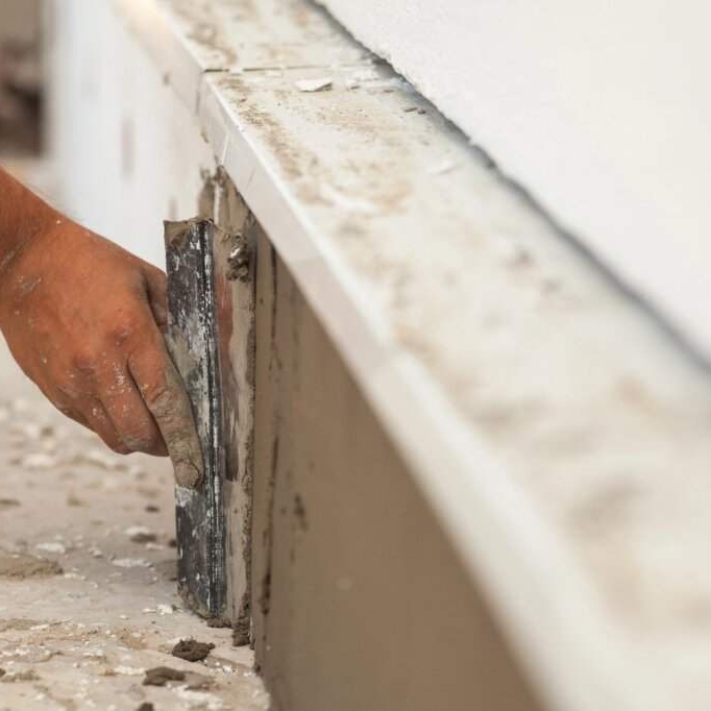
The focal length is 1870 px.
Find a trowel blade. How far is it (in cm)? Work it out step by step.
Position in the image: (203, 406)
Edges: (191, 220), (206, 614)
Span in the image = sqrt((206 - 191)**2 + (614 - 220)**2) = 394 px
Real span ~ 27.0 cm
Distance = focal length * real span / span in the image = 1870 * 27.0 / 394 = 128.1 cm
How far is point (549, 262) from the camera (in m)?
0.971
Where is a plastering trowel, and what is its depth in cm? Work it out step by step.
Position in the image: (216, 409)
Edges: (206, 220), (220, 617)
Span in the image = sqrt((220 - 206)**2 + (617 - 220)**2) = 397 px
Real span ~ 27.0 cm
Distance = focal length * real span / span in the image = 1870 * 27.0 / 397 = 127.2 cm
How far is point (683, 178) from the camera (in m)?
0.916
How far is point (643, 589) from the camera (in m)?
0.800
